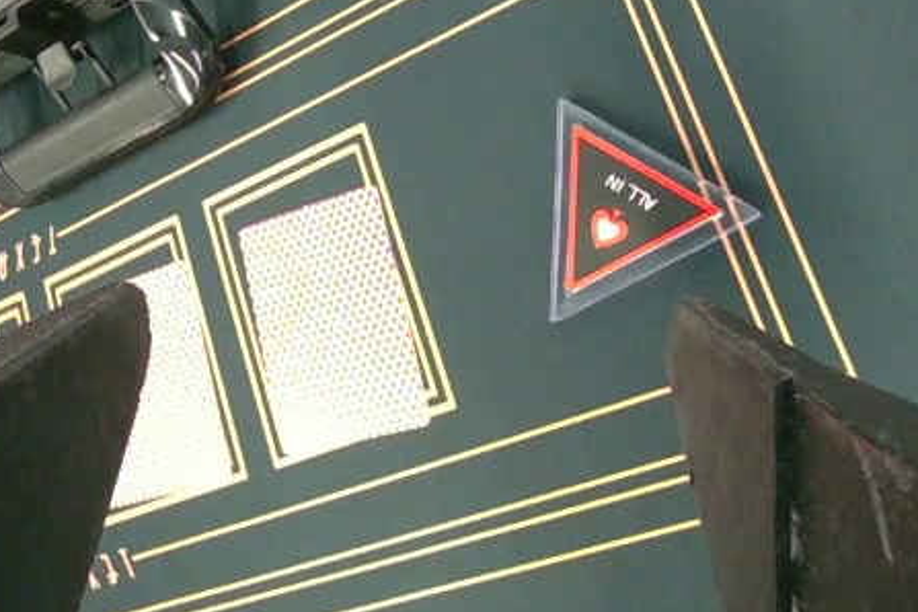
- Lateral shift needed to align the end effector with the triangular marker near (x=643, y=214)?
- Right: 69 mm.
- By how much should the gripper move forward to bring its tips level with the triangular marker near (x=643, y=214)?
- Approximately 89 mm.
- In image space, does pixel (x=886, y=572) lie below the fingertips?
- Yes.
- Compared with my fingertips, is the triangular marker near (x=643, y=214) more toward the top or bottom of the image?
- Top.
